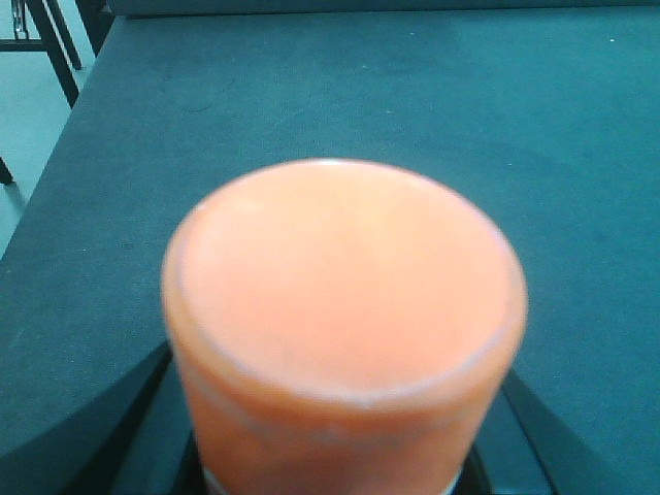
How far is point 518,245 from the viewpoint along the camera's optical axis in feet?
1.73

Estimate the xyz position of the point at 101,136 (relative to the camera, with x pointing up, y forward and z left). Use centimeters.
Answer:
(11.5, 65.1, 27.8)

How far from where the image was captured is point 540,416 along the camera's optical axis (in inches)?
3.44

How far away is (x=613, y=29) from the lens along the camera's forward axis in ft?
2.71

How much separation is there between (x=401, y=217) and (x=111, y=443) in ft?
0.19

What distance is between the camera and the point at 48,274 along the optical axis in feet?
1.67

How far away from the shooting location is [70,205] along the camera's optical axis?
1.875 feet

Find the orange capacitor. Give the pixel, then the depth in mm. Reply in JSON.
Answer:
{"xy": [345, 288], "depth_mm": 76}

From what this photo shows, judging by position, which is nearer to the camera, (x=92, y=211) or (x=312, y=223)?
(x=312, y=223)

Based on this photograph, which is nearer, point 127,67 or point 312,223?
point 312,223

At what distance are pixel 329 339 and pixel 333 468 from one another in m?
0.02

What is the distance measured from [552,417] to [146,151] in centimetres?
61.0

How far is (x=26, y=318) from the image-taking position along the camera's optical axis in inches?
18.72

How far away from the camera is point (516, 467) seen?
7.6 centimetres

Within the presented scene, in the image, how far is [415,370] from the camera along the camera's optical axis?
0.216 feet

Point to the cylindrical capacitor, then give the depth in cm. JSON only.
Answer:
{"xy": [345, 309], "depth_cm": 7.3}

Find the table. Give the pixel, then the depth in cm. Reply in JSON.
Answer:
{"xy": [414, 94], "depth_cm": 70.5}

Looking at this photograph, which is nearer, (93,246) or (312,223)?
(312,223)

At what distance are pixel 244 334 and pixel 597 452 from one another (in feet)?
1.37

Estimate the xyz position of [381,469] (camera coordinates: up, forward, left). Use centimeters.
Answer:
(-3.3, 7.0, -0.8)
